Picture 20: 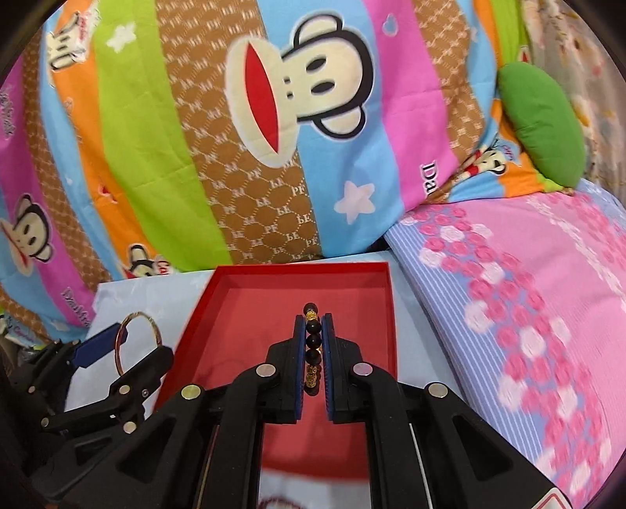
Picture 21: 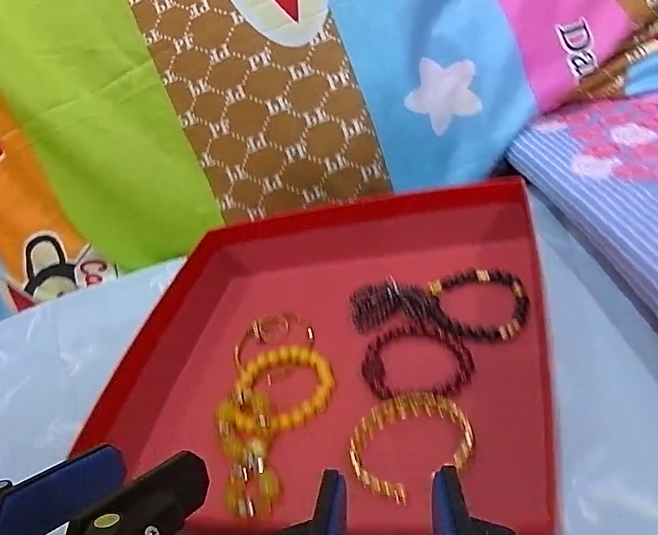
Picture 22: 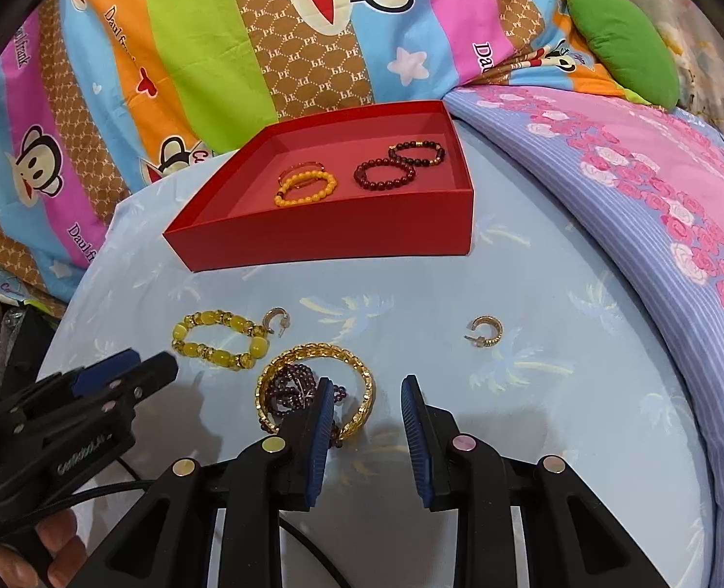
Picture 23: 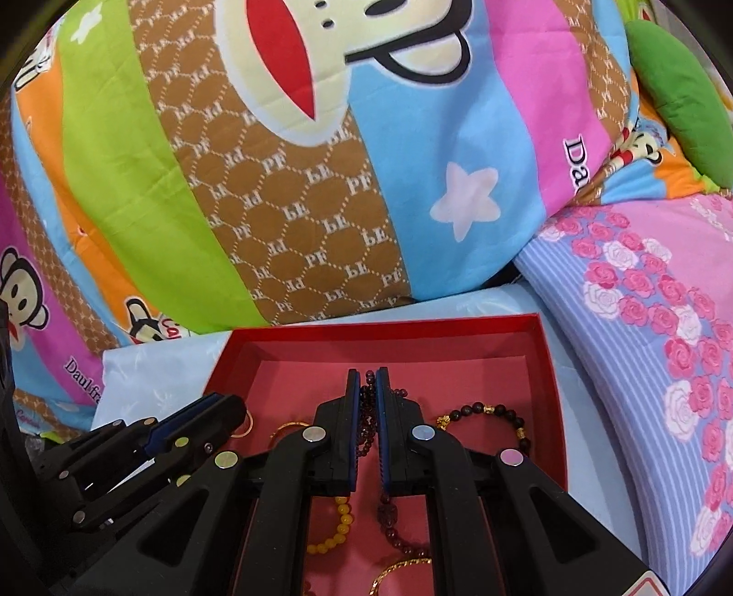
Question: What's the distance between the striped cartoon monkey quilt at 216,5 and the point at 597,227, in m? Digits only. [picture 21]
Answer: 0.309

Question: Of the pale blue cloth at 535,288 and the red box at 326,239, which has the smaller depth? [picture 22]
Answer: pale blue cloth

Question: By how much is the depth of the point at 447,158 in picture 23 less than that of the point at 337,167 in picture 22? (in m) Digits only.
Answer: 0.144

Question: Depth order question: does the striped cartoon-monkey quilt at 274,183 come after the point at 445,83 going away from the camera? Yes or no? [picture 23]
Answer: Yes.

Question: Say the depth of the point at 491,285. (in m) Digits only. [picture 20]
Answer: 0.235

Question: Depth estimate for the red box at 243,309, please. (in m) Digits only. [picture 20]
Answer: 0.330

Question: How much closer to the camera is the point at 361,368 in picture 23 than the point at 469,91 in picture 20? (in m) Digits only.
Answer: 0.071

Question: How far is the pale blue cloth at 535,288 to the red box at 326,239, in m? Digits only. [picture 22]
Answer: 0.138

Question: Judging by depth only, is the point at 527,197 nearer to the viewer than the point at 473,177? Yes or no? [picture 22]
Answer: Yes.

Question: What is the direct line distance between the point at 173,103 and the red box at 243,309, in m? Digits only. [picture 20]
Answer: 0.310

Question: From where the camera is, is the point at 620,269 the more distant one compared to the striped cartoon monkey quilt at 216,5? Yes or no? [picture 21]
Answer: No.

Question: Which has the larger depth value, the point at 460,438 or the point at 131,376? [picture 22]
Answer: point at 131,376

